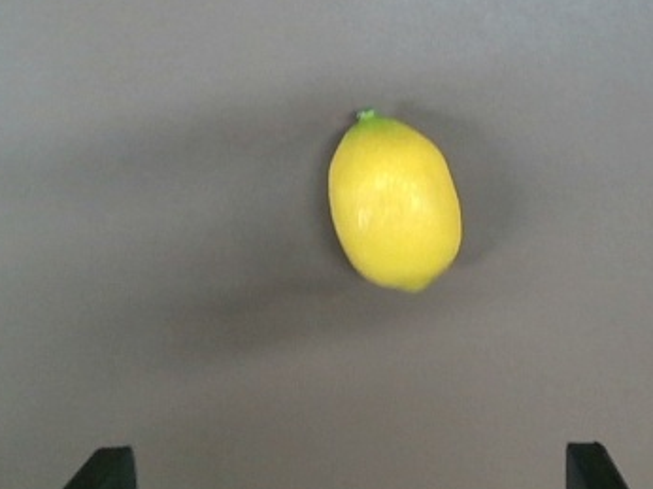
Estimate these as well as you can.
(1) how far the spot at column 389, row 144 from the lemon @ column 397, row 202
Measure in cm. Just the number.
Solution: 2.9
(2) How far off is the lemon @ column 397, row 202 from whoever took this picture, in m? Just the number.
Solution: 0.335
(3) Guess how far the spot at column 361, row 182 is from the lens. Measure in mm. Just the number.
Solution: 339
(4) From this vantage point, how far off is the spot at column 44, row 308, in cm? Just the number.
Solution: 44.2
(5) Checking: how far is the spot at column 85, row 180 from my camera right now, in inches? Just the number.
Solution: 16.4
